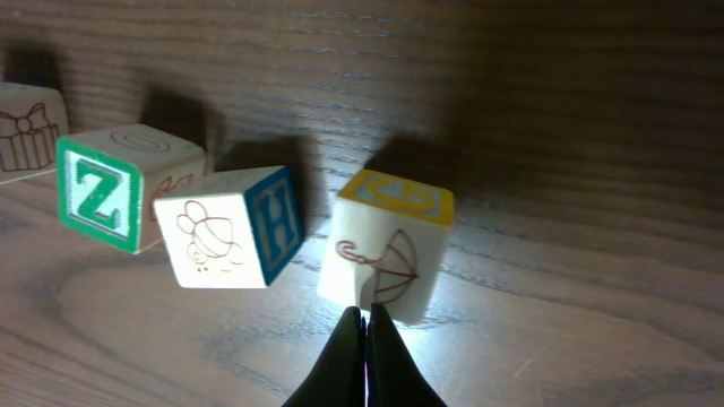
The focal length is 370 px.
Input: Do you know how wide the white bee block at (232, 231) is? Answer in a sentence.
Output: The white bee block at (232, 231) measures 41 mm across.
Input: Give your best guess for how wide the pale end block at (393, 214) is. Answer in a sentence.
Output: The pale end block at (393, 214) is approximately 28 mm in width.
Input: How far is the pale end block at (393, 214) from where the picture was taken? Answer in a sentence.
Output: The pale end block at (393, 214) lies at roughly 91 mm from the camera.
